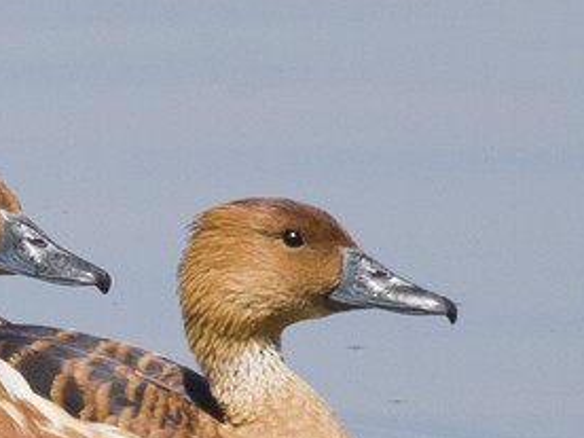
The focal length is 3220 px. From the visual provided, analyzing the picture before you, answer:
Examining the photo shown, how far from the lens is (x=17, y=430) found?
13.6m

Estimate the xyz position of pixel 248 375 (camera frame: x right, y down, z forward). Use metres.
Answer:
(-0.19, 0.69, 14.11)

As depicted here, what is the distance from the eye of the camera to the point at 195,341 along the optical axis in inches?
560

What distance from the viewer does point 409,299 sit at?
1413cm

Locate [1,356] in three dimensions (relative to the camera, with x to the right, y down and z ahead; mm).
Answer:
(-1236, 584, 13644)

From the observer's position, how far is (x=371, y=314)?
1697 cm

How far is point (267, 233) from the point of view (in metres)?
14.1

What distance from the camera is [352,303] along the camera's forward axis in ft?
46.7

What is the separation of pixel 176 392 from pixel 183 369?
418 mm

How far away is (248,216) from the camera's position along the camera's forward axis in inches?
554

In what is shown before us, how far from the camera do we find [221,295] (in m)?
14.1

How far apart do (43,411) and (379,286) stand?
1.65 meters

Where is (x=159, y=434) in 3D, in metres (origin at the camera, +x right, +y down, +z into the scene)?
(-0.56, 0.92, 13.63)

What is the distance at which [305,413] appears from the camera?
1394 centimetres
